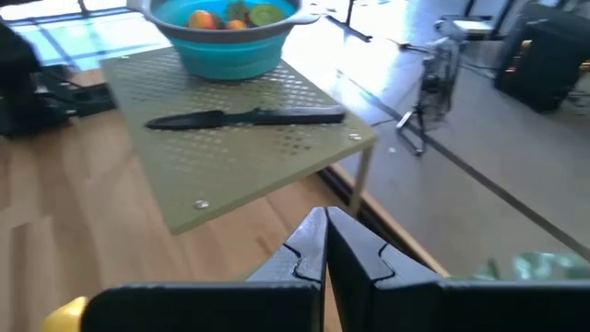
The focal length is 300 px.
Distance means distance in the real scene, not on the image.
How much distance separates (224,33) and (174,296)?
316 mm

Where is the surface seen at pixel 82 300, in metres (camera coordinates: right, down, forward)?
(-0.230, 0.142, 0.310)

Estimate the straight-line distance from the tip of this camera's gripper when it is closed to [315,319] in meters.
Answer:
0.074

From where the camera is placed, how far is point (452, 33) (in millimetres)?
3107

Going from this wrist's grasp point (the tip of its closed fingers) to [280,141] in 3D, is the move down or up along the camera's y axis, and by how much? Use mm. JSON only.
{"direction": "up", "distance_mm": 44}

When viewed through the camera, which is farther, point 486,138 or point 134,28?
point 134,28

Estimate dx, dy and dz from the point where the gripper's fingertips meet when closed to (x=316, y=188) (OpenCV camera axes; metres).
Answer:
(0.014, 0.018, 0.360)

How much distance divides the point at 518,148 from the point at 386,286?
93.64 inches

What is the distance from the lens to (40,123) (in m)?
0.514

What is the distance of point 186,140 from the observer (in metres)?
0.307

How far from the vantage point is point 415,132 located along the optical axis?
1.968m

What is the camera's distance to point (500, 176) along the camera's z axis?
175.6 cm

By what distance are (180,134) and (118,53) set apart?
273.7 centimetres

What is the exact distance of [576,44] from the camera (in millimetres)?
2015

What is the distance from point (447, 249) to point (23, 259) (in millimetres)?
1475

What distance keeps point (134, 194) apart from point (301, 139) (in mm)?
285

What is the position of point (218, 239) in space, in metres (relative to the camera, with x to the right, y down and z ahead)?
(-0.109, 0.098, 0.395)

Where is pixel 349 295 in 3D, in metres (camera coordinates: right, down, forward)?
(0.012, 0.032, 0.073)

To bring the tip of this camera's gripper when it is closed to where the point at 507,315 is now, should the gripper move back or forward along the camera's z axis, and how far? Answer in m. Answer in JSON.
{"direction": "back", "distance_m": 0.075}

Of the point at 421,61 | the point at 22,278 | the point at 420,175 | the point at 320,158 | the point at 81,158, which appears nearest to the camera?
the point at 320,158

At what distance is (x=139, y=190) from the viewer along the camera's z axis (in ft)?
1.460

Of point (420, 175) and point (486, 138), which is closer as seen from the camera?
point (420, 175)

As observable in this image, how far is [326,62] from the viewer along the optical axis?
2.628m

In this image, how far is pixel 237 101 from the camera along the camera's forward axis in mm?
358

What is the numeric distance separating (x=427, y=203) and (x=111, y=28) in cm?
317.7

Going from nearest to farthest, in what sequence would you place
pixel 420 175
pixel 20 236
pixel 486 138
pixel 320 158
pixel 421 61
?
1. pixel 320 158
2. pixel 20 236
3. pixel 420 175
4. pixel 486 138
5. pixel 421 61

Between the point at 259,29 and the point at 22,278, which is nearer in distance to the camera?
the point at 259,29
